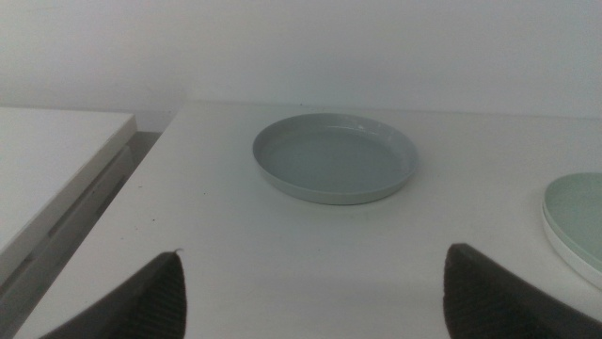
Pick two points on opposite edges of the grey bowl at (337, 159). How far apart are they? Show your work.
Physical size ≈ 17.7 cm
Edges: (255, 158), (417, 158)
Size in pixels = 417 − 255 = 162 px
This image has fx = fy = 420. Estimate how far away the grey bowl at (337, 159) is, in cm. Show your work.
Distance from the camera = focal length × physical size ÷ size in pixels = 420 × 17.7 ÷ 162 = 45.9 cm
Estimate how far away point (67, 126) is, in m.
0.532
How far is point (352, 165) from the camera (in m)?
0.473
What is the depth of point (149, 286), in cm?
9.4
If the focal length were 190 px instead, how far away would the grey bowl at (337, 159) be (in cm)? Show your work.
Distance from the camera = focal length × physical size ÷ size in pixels = 190 × 17.7 ÷ 162 = 20.8 cm
